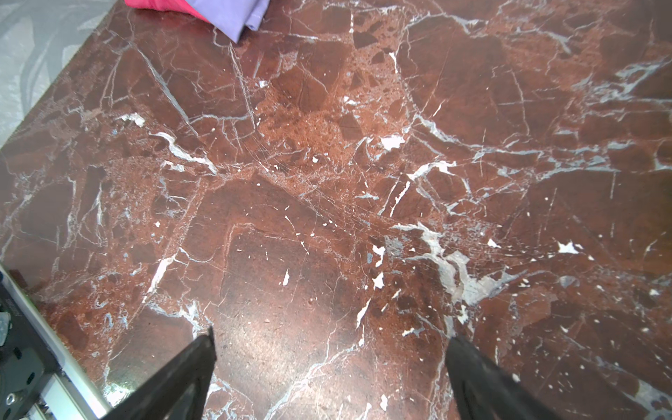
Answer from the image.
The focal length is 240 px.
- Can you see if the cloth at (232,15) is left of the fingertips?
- yes
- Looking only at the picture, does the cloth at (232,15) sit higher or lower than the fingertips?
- higher
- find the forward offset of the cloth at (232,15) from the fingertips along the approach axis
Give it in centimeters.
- roughly 32.6 cm
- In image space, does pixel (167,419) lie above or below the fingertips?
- below
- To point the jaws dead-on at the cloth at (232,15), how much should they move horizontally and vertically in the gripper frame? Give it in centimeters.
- 12.1 cm left, 16.3 cm up
